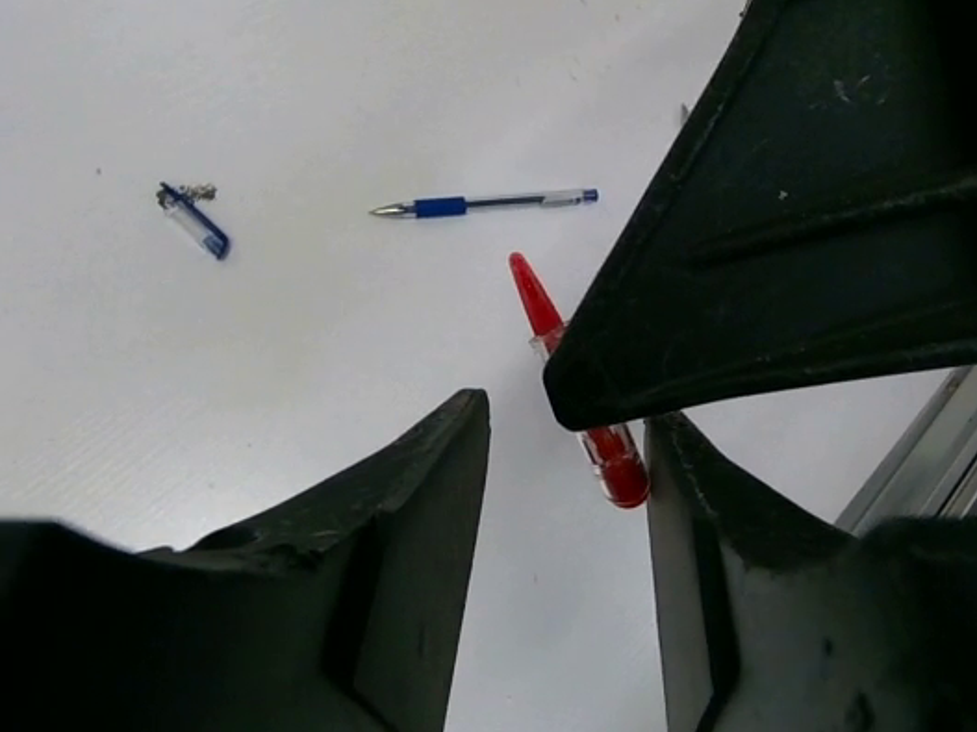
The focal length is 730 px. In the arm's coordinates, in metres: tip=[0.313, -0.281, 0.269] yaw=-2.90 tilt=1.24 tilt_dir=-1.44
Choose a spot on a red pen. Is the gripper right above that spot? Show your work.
Red pen: at (610, 447)
Spot straight below the gripper: (561, 410)
Offset right in the image ≈ 0.005 m
Offset up in the image ≈ -0.009 m
Image right, in the arm's axes = (cos(yaw), sin(yaw)) = (cos(-2.90), sin(-2.90)) = (-0.971, -0.239)
Image up, in the arm's axes = (-sin(yaw), cos(yaw)) = (0.239, -0.971)
Move = offset right × image right + offset up × image up = 0.005 × (-0.971, -0.239) + (-0.009) × (0.239, -0.971) = (-0.007, 0.008) m
Target = tip + move = (0.313, -0.281) + (-0.007, 0.008) = (0.306, -0.273) m
Length of the move = √((-0.007)² + 0.008²) = 0.011 m
Lined up (within 0.02 m)? 0.011 < 0.02, so yes
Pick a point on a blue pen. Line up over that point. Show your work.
Blue pen: at (449, 206)
Spot straight below the gripper: (561, 410)
Offset right in the image ≈ -0.002 m
Offset up in the image ≈ 0.173 m
Image right, in the arm's axes = (cos(yaw), sin(yaw)) = (cos(-2.90), sin(-2.90)) = (-0.971, -0.239)
Image up, in the arm's axes = (-sin(yaw), cos(yaw)) = (0.239, -0.971)
Move = offset right × image right + offset up × image up = -0.002 × (-0.971, -0.239) + 0.173 × (0.239, -0.971) = (0.043, -0.168) m
Target = tip + move = (0.313, -0.281) + (0.043, -0.168) = (0.356, -0.449) m
Length of the move = √(0.043² + (-0.168)²) = 0.173 m
Lined up before moving (within 0.02 m)? 0.173 ≥ 0.02, so no
